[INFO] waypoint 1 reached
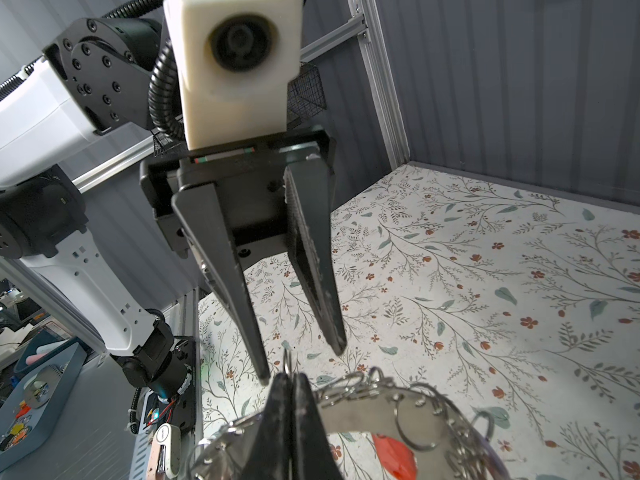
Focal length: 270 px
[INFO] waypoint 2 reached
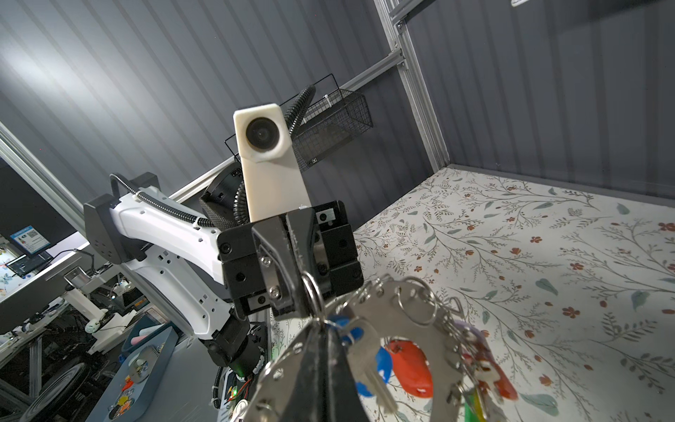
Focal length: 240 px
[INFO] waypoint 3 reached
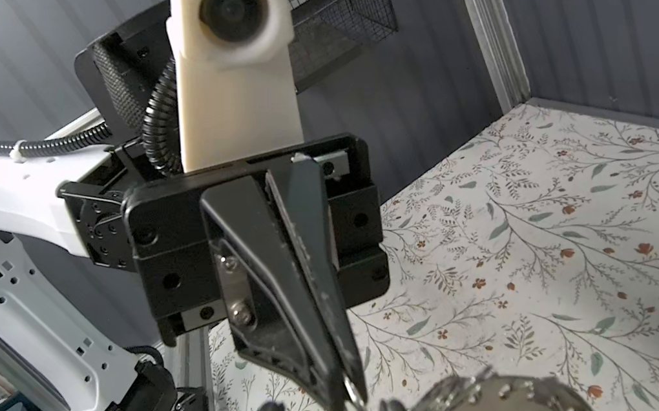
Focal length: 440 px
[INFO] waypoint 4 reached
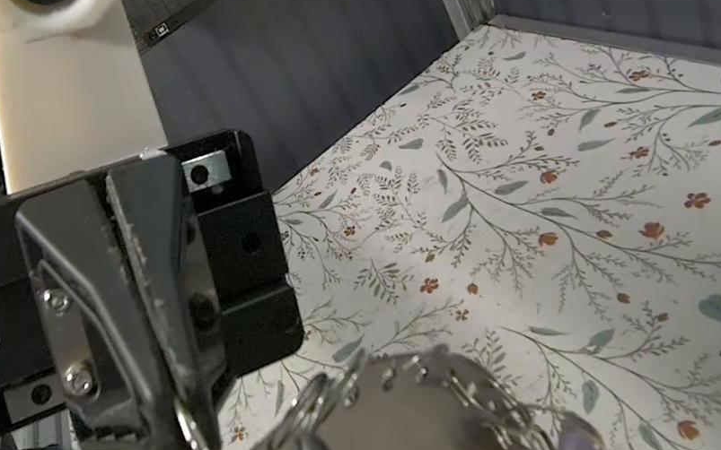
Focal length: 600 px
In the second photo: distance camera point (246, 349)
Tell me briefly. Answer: Maybe 19.6 inches.
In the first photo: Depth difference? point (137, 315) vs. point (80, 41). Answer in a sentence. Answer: It's 9.6 inches deeper.
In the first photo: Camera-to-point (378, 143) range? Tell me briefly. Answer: Roughly 33.8 inches.
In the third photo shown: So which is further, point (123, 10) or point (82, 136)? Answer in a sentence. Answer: Point (123, 10) is the farther one.
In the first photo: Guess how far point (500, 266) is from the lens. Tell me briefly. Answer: 17.8 inches, roughly.
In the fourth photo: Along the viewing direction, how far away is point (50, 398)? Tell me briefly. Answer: About 6.9 inches from the camera.
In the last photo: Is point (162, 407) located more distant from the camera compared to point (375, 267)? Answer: Nope
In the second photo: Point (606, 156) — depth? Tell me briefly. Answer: 17.2 inches.
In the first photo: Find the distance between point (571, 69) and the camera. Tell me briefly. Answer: About 17.4 inches.
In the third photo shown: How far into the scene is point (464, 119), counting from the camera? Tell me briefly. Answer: 34.9 inches, roughly.
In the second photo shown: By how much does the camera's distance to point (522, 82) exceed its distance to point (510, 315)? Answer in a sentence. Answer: Point (522, 82) sits 5.5 inches further back.
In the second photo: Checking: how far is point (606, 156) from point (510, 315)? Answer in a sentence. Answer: It comes to 13.8 inches.
